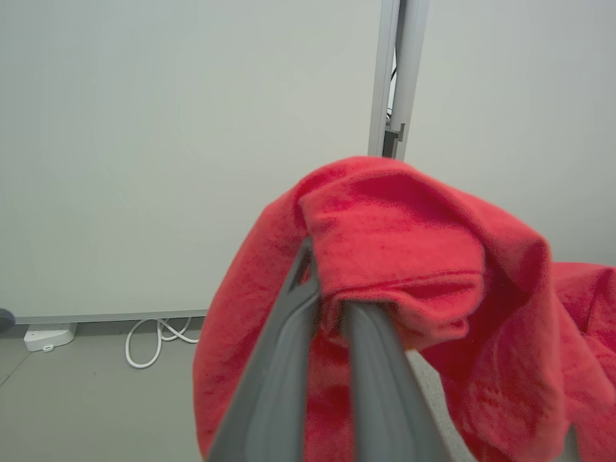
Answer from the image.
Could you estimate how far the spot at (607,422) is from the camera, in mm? 162 mm
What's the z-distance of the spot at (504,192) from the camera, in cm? 66 cm
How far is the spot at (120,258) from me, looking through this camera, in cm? 67 cm
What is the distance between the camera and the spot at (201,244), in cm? 67 cm
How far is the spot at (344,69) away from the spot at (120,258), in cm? 57 cm
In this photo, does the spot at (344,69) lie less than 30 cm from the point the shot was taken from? no
